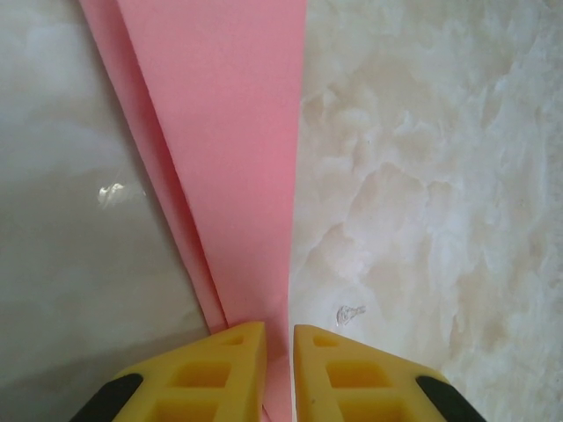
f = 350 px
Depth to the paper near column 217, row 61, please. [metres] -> 0.081 metres, roughly.
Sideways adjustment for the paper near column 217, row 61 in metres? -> About 0.015 metres left, I think.
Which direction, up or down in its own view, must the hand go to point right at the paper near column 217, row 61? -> Up in the wrist-cam view.
